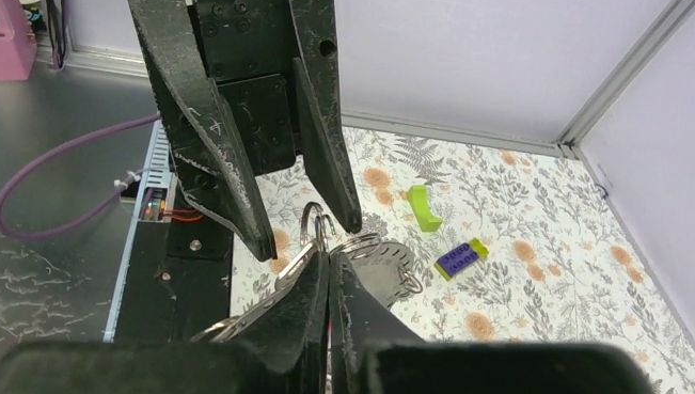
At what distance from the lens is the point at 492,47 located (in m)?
0.86

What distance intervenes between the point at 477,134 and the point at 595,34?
10.77 inches

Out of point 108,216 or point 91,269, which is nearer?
point 91,269

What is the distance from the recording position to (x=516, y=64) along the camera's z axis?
2.945 ft

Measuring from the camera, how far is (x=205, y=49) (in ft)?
0.66

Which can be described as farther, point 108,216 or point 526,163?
point 526,163

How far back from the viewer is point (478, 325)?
2.088ft

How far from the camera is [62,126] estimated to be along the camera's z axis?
0.65 meters

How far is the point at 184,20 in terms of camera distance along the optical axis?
183 millimetres

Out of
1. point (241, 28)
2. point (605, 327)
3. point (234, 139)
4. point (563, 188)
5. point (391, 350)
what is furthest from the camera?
point (563, 188)

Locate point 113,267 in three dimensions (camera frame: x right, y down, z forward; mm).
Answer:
(-278, 84, 536)

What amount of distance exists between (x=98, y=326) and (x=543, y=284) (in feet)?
2.03

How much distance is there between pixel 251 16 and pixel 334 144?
71 mm

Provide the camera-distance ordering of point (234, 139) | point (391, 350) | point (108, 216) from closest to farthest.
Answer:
point (391, 350) < point (234, 139) < point (108, 216)

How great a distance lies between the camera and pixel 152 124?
0.70 m

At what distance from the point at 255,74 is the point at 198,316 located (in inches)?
15.38

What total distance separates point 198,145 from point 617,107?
3.210 feet

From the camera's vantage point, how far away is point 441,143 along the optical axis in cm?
87.9

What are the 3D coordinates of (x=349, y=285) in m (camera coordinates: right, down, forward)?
(0.000, 0.021, 0.109)

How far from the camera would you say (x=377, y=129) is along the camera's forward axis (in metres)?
0.86

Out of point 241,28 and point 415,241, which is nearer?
point 241,28

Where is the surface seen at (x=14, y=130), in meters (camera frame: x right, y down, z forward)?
(-0.464, -0.092, 0.622)

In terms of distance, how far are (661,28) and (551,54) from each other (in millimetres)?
186
